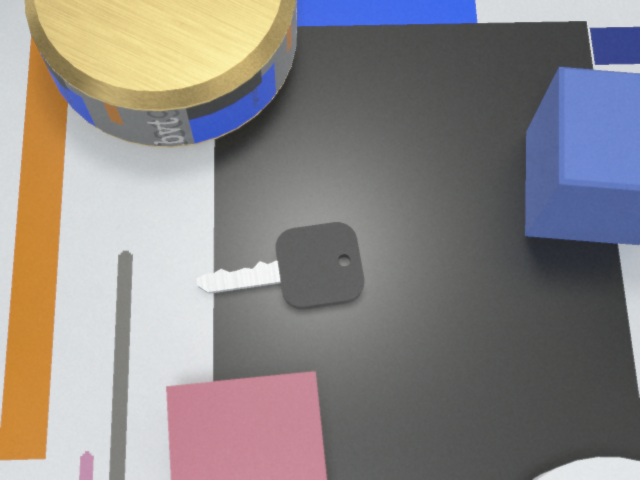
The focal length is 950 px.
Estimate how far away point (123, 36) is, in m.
0.289
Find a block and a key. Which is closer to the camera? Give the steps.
Block: at (585, 158), depth ≈ 26.6 cm
Key: at (303, 268), depth ≈ 29.9 cm
Compare the depths: 26.6 < 29.9
Answer: block
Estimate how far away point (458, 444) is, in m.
0.285
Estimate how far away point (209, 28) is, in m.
0.290
